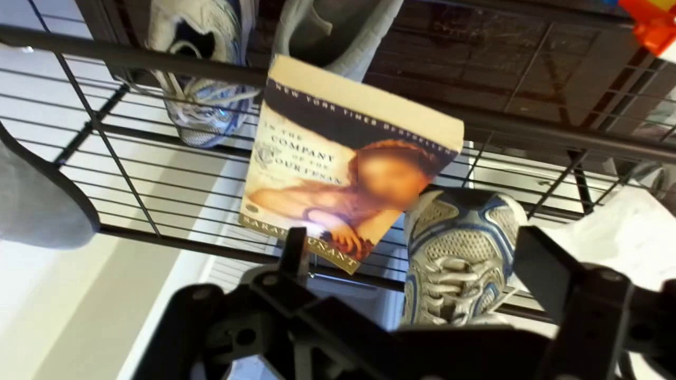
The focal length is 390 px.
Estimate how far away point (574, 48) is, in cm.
52.6
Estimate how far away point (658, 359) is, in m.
0.11
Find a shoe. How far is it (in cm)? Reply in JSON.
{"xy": [463, 222], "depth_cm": 33.2}
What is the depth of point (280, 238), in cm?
39.0
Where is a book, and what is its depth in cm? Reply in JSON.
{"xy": [355, 146], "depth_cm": 26.4}
